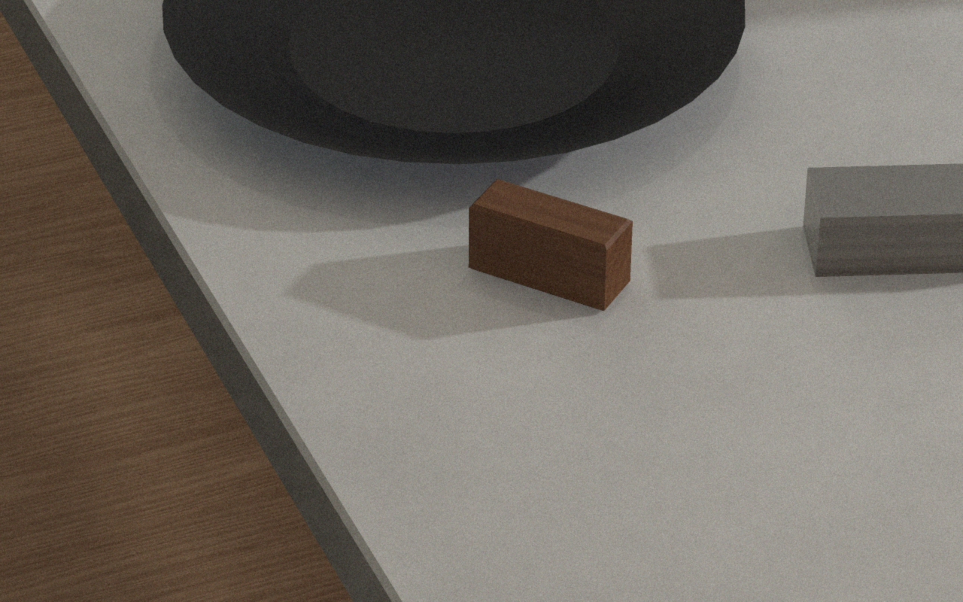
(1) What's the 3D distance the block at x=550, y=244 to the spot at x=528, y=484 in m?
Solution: 0.100 m.
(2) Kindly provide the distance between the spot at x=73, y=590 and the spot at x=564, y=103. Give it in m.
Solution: 1.046 m.
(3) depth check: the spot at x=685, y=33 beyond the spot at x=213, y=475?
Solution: No.
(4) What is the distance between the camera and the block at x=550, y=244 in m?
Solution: 1.016 m.
